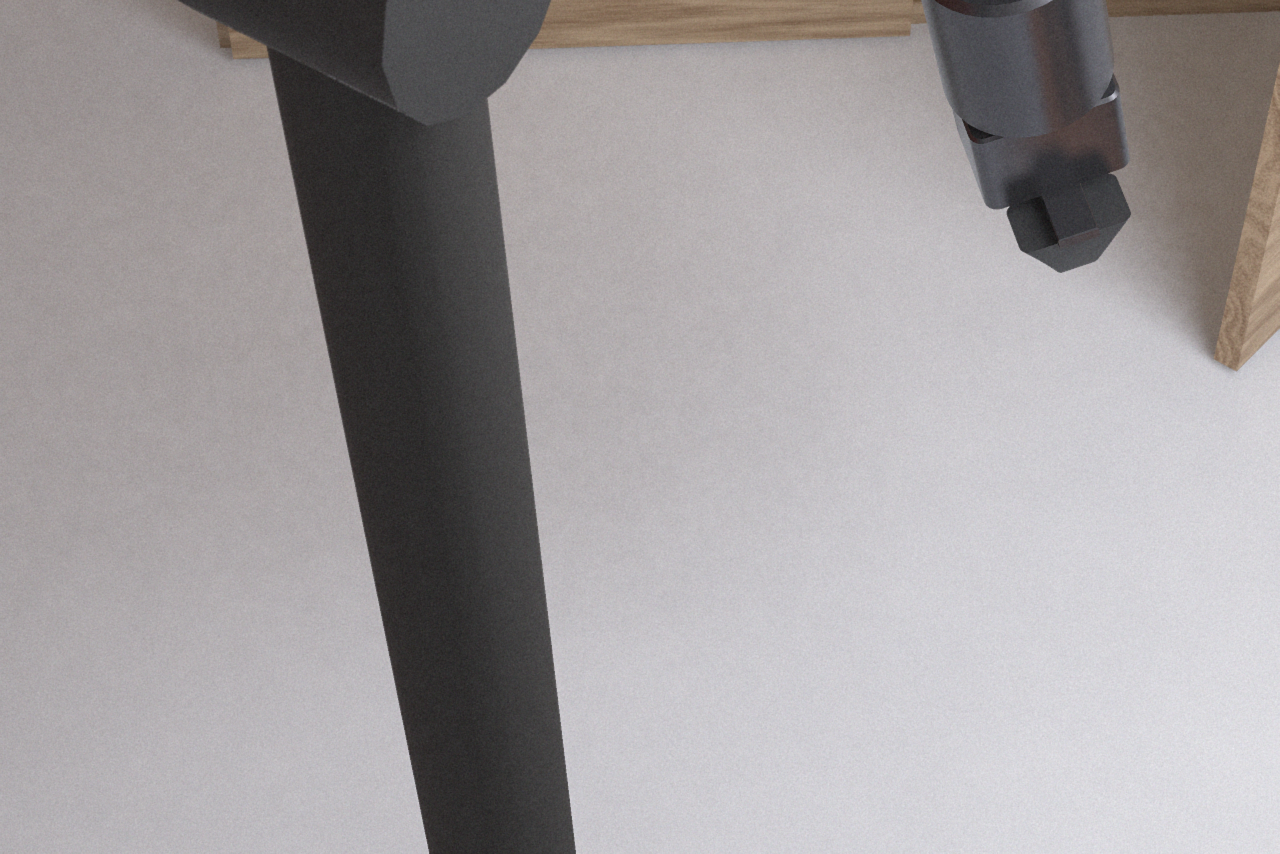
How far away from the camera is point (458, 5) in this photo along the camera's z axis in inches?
21.11

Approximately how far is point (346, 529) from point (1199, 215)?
50.7 centimetres

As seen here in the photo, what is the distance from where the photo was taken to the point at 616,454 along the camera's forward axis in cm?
128.7

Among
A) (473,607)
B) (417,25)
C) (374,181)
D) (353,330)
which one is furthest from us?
(473,607)

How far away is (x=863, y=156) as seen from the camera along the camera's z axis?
144.2 centimetres

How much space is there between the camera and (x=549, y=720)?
77.0 cm

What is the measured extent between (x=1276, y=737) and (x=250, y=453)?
521 millimetres

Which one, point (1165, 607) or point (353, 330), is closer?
point (353, 330)

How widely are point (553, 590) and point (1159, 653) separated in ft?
0.949

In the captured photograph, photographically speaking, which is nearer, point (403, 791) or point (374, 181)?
point (374, 181)

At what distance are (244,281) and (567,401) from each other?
0.199 metres

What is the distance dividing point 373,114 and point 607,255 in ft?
2.714

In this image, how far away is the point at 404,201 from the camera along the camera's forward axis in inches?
22.97

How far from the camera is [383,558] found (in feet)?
2.285

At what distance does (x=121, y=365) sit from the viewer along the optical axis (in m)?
1.333

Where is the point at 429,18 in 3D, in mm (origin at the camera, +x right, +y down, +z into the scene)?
(-44, -85, 529)

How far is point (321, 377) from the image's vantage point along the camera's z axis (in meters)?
1.326

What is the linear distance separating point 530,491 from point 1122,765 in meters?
0.538

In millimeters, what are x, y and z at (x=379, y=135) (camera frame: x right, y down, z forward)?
(-58, -65, 567)

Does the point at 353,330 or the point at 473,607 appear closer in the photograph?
the point at 353,330

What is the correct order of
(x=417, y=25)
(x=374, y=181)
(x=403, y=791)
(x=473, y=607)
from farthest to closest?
(x=403, y=791) > (x=473, y=607) > (x=374, y=181) > (x=417, y=25)

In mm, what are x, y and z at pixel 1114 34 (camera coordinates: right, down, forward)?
(283, -234, 1516)

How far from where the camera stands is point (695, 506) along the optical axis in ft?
4.143
